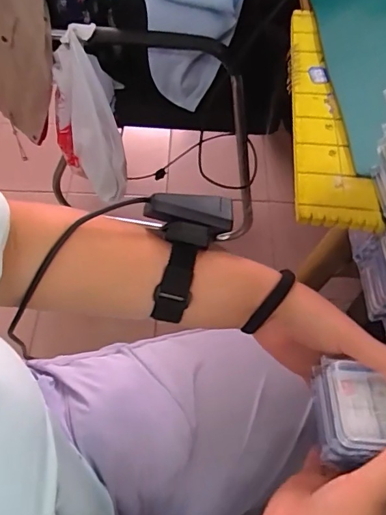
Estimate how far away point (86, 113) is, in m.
0.943
